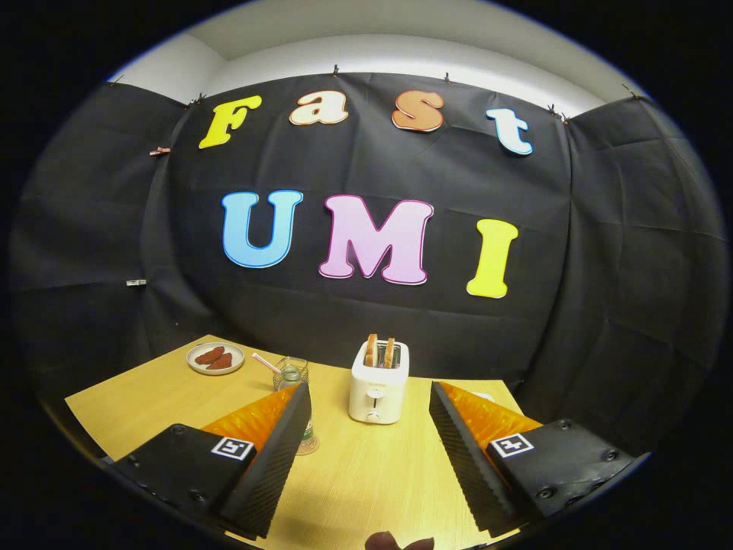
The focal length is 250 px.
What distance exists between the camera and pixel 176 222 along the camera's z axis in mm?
865

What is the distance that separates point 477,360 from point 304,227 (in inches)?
31.86

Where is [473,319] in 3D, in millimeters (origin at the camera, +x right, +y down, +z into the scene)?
(363, 171, 781)

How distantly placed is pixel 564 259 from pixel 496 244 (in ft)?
1.04

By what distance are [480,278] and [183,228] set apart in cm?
120.3

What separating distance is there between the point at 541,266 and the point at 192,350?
1273 mm

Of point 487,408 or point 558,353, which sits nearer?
point 487,408

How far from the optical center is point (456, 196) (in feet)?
2.49

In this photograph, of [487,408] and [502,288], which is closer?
[487,408]

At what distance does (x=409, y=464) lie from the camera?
0.32 m

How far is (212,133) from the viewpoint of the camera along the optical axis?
817mm

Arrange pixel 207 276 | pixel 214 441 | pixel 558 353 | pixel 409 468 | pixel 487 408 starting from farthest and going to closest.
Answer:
pixel 207 276 → pixel 558 353 → pixel 409 468 → pixel 487 408 → pixel 214 441

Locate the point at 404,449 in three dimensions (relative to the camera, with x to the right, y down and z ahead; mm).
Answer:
(72, 389, 370)

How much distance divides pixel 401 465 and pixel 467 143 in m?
1.08

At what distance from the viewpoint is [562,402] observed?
24.12 inches

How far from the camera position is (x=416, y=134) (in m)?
0.75

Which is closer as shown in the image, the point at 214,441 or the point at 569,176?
the point at 214,441

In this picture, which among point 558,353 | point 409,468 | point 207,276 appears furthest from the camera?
point 207,276

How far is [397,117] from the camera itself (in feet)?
2.49

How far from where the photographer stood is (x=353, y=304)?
0.81 m

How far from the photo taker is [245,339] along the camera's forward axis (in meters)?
0.89

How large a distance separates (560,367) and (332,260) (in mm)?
962

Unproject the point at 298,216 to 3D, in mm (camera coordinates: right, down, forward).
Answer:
(-227, -227, 803)
